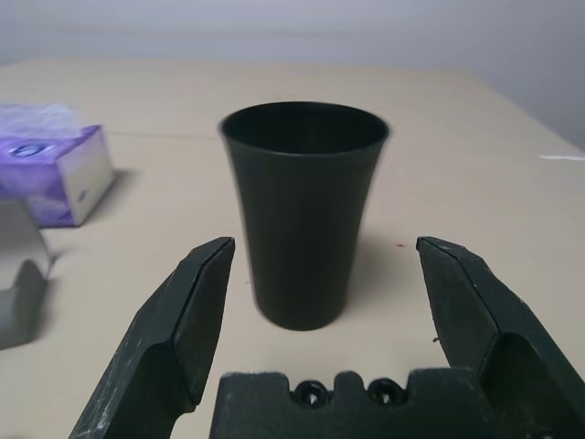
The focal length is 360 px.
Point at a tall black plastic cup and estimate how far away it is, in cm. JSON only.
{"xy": [303, 206], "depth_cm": 16.4}
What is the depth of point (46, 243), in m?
0.269
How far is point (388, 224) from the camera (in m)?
0.316
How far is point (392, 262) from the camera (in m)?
0.272
